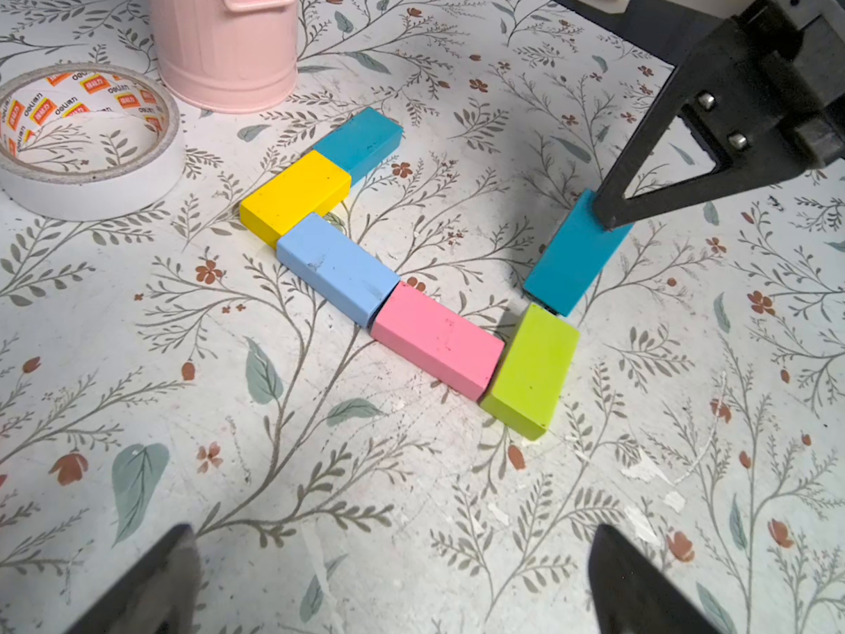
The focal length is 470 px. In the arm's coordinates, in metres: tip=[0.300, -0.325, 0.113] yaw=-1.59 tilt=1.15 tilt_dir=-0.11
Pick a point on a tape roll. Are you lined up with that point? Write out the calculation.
Tape roll: at (80, 126)
Going straight down, the gripper lands at: (340, 605)
Gap right in the image ≈ -0.167 m
Gap up in the image ≈ 0.219 m
Image right, in the arm's axes = (cos(yaw), sin(yaw)) = (cos(-1.59), sin(-1.59)) = (-0.019, -1.000)
Image up, in the arm's axes = (-sin(yaw), cos(yaw)) = (1.000, -0.019)
Move = gap right · image right + gap up · image up = -0.167 · (-0.019, -1.000) + 0.219 · (1.000, -0.019) = (0.222, 0.163) m
Target = tip + move = (0.300, -0.325) + (0.222, 0.163) = (0.522, -0.162) m
Length of the move = √(0.222² + 0.163²) = 0.275 m
Lined up (within 0.02 m)? 0.275 ≥ 0.02, so no
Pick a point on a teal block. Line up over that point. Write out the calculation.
Teal block: at (358, 147)
Going straight down, the gripper lands at: (340, 605)
Gap right in the image ≈ -0.005 m, ignoring height (the point only appears right of the landing spot because of the viewpoint)
Gap up in the image ≈ 0.225 m
Image right, in the arm's axes = (cos(yaw), sin(yaw)) = (cos(-1.59), sin(-1.59)) = (-0.019, -1.000)
Image up, in the arm's axes = (-sin(yaw), cos(yaw)) = (1.000, -0.019)
Move = gap right · image right + gap up · image up = -0.005 · (-0.019, -1.000) + 0.225 · (1.000, -0.019) = (0.225, 0.001) m
Target = tip + move = (0.300, -0.325) + (0.225, 0.001) = (0.525, -0.324) m
Length of the move = √(0.225² + 0.001²) = 0.225 m
Lined up before moving (within 0.02 m)? 0.225 ≥ 0.02, so no
